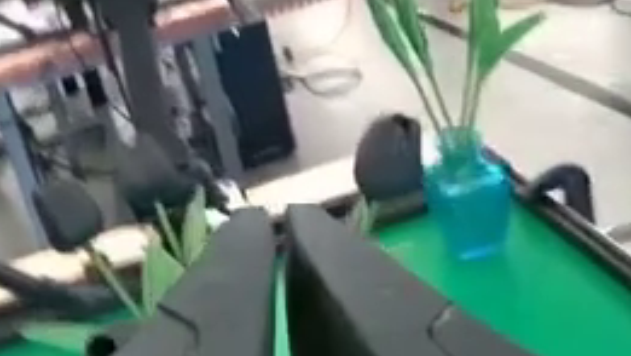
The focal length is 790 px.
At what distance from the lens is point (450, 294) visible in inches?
31.34

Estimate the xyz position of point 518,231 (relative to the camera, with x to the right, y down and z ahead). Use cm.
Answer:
(20.5, 5.2, 87.0)

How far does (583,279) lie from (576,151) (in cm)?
207.2

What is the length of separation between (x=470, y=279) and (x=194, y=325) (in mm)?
760

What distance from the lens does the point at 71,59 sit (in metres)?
1.980

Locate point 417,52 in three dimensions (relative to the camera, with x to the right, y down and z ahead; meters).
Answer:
(0.094, -0.122, 0.772)

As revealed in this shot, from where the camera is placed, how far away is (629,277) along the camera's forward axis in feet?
2.468

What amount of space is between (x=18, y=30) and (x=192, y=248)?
191.2cm

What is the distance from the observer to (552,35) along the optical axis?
3724 millimetres

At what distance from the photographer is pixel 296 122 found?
3364 millimetres

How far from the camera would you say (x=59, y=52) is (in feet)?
6.433

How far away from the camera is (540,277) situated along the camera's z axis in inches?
31.36

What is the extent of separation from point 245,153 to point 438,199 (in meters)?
2.238

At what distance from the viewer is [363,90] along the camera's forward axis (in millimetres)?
3527

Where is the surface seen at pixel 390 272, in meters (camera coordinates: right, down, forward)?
(0.008, 0.010, 0.088)

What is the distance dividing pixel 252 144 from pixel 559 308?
233.1 cm

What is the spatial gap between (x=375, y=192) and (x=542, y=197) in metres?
0.181

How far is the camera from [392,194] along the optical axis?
94.8cm
